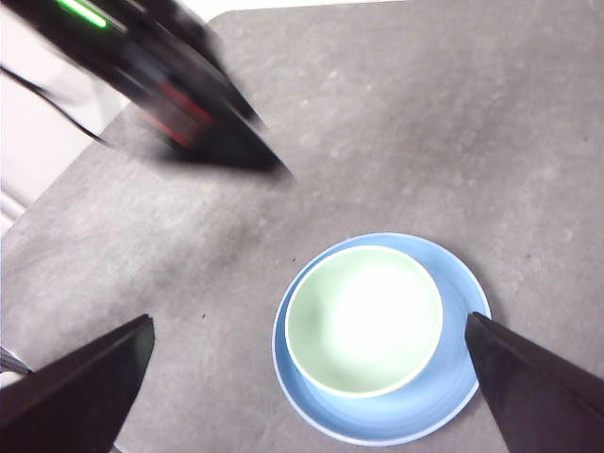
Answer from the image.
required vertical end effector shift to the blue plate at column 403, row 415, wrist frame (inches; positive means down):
8
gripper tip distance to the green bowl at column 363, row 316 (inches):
12
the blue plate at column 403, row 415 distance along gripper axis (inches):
7
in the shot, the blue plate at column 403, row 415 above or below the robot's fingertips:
below
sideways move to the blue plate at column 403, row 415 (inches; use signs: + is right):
3
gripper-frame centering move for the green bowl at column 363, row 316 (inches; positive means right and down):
2, 6
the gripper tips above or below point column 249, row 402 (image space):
above
